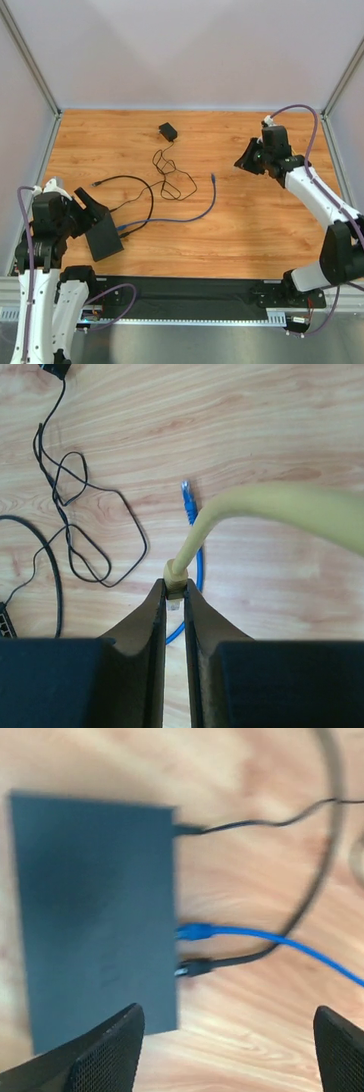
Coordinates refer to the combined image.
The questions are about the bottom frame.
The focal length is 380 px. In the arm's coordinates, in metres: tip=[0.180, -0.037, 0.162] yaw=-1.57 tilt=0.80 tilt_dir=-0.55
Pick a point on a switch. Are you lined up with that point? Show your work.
Switch: at (92, 907)
Spot straight below the gripper: (139, 954)
Error right in the image ≈ -0.028 m
Error up in the image ≈ 0.033 m
Image right, in the arm's axes = (cos(yaw), sin(yaw)) = (cos(-1.57), sin(-1.57)) = (0.001, -1.000)
Image up, in the arm's axes = (-sin(yaw), cos(yaw)) = (1.000, 0.001)
Move = error right * image right + error up * image up = -0.028 * (0.001, -1.000) + 0.033 * (1.000, 0.001) = (0.033, 0.028) m
Target = tip + move = (0.180, -0.037) + (0.033, 0.028) = (0.213, -0.009) m
Distance to move = sqrt(0.033^2 + 0.028^2) = 0.043 m
Lined up (within 0.02 m)? 0.043 >= 0.02, so no
